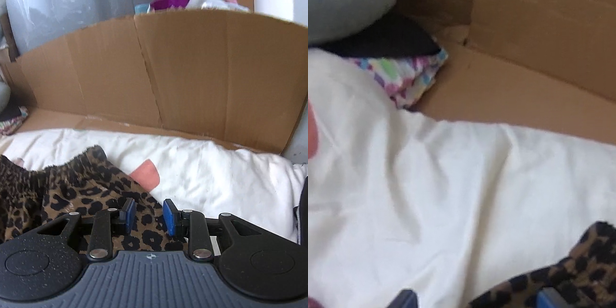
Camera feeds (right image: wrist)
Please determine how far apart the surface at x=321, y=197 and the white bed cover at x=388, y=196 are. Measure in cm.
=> about 4.6 cm
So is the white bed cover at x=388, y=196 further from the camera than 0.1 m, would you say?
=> yes
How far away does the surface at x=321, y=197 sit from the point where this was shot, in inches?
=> about 9.5 in
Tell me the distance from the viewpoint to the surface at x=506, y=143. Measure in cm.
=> about 30.7 cm
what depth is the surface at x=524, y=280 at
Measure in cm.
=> about 20.3 cm
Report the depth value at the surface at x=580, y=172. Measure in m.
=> about 0.290 m
